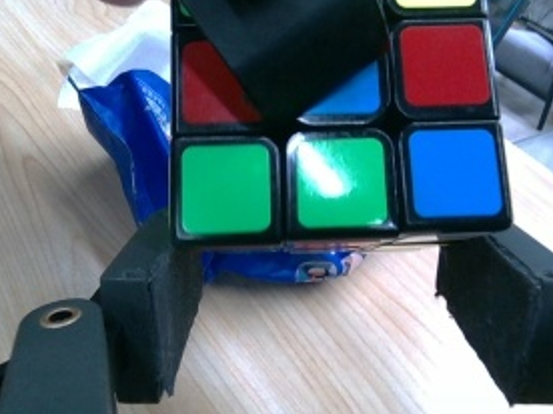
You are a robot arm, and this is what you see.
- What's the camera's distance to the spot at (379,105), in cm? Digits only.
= 6.6
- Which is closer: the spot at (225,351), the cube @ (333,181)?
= cube @ (333,181)
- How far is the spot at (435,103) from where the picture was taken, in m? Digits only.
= 0.067
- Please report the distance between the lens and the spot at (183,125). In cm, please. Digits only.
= 6.7
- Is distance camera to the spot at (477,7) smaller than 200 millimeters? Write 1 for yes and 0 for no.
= 1
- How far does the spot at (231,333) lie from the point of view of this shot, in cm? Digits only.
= 18.3
